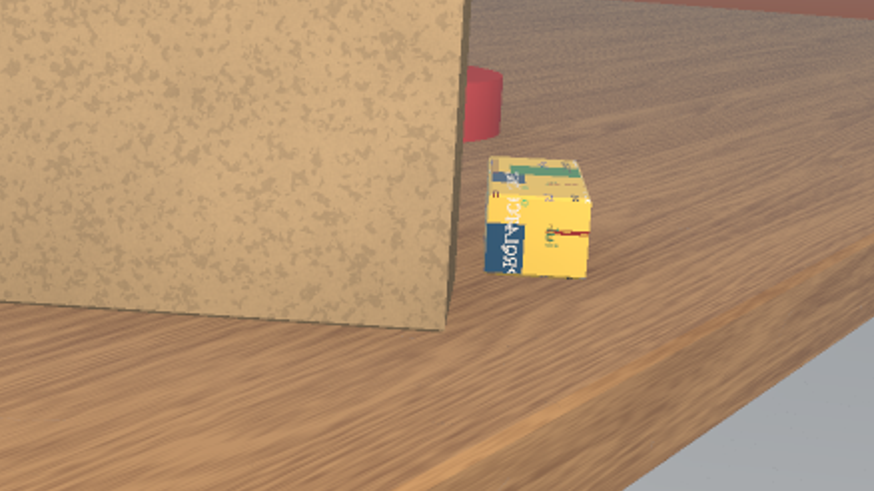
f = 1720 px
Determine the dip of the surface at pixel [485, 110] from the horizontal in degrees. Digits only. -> 90
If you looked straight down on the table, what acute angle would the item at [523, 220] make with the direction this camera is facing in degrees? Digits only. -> 1
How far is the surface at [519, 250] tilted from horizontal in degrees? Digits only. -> 90
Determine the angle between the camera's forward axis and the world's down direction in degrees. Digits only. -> 79
